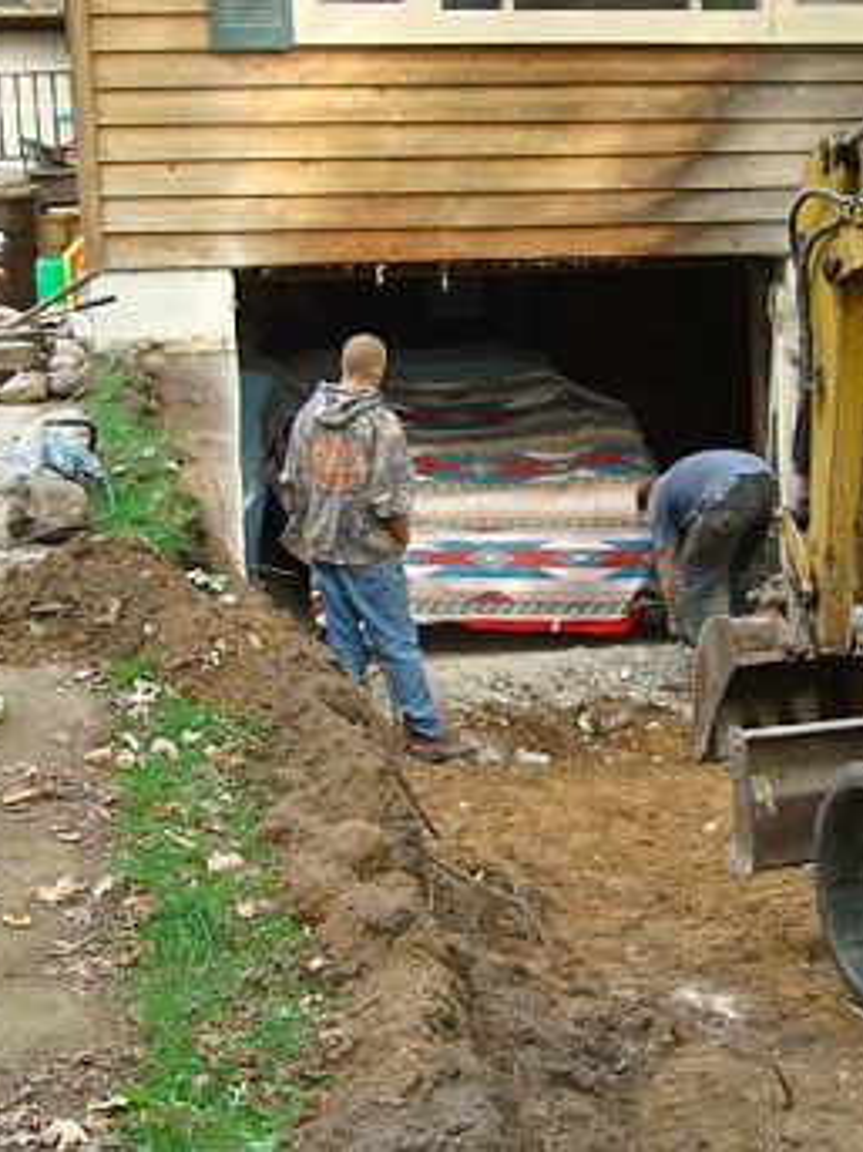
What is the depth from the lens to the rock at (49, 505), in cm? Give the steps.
Edges: (7, 510), (91, 510)
Real size parallel to the image plane ≈ 33.5 cm
Apparent size = 91 - 7 = 84 px
Focal length ≈ 1970 px
Depth = focal length · real size / apparent size = 1970 · 33.5 / 84 = 785.7 cm
